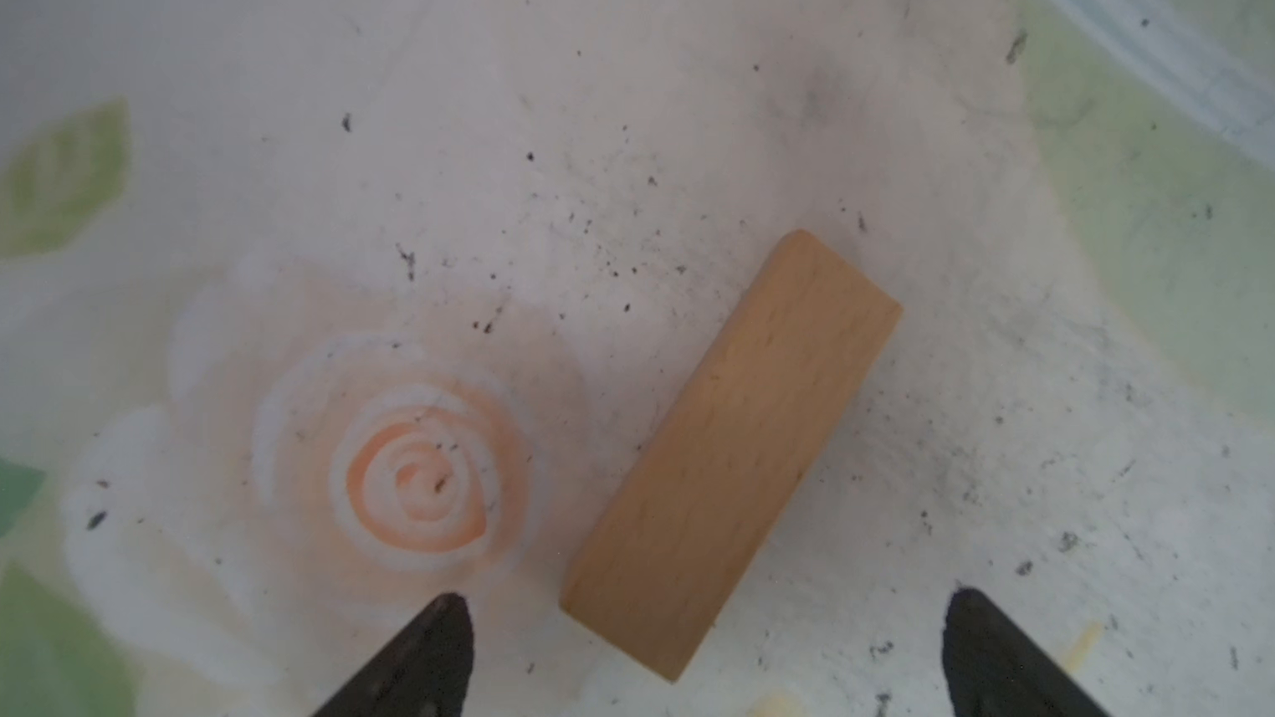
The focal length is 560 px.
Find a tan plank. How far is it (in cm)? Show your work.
Pixel: (673, 543)
Opposite edges: (667, 412), (793, 490)
Span in the image = √((793 - 667)² + (490 - 412)²) = 148 px
Real span ≈ 2.6 cm
Distance = focal length × real span / span in the image = 560 × 2.6 / 148 = 9.8 cm
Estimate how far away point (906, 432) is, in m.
0.120
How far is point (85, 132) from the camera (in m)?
0.099
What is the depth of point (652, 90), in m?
0.114
